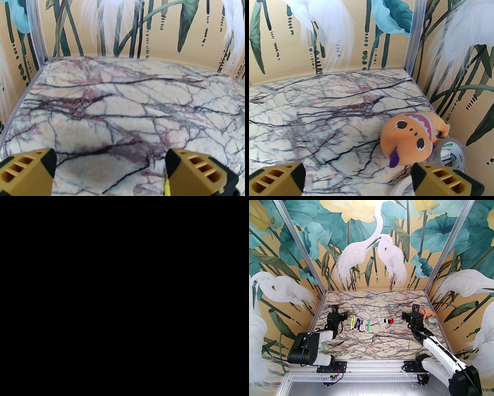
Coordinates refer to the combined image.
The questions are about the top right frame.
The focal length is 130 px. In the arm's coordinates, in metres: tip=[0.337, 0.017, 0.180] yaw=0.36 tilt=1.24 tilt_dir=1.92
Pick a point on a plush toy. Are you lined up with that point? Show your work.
Plush toy: pixel (409, 141)
Going straight down, the gripper lands at: (358, 184)
Gap right in the picture ≈ 0.088 m
Gap up in the picture ≈ 0.061 m
Picture right, in the arm's axes = (cos(yaw), sin(yaw)) = (cos(0.36), sin(0.36)) = (0.936, 0.352)
Picture up, in the arm's axes = (-sin(yaw), cos(yaw)) = (-0.352, 0.936)
Move = gap right × picture right + gap up × picture up = 0.088 × (0.936, 0.352) + 0.061 × (-0.352, 0.936) = (0.061, 0.088) m
Target = tip + move = (0.337, 0.017) + (0.061, 0.088) = (0.398, 0.105) m
Length of the move = √(0.061² + 0.088²) = 0.107 m
Lined up (within 0.02 m)? 0.107 ≥ 0.02, so no
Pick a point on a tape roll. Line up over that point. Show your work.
Tape roll: pixel (451, 155)
Going straight down, the gripper lands at: (358, 184)
Gap right in the picture ≈ 0.249 m
Gap up in the picture ≈ 0.035 m
Picture right, in the arm's axes = (cos(yaw), sin(yaw)) = (cos(0.36), sin(0.36)) = (0.936, 0.352)
Picture up, in the arm's axes = (-sin(yaw), cos(yaw)) = (-0.352, 0.936)
Move = gap right × picture right + gap up × picture up = 0.249 × (0.936, 0.352) + 0.035 × (-0.352, 0.936) = (0.221, 0.120) m
Target = tip + move = (0.337, 0.017) + (0.221, 0.120) = (0.558, 0.137) m
Length of the move = √(0.221² + 0.120²) = 0.251 m
Lined up before the move (within 0.02 m)? 0.251 ≥ 0.02, so no
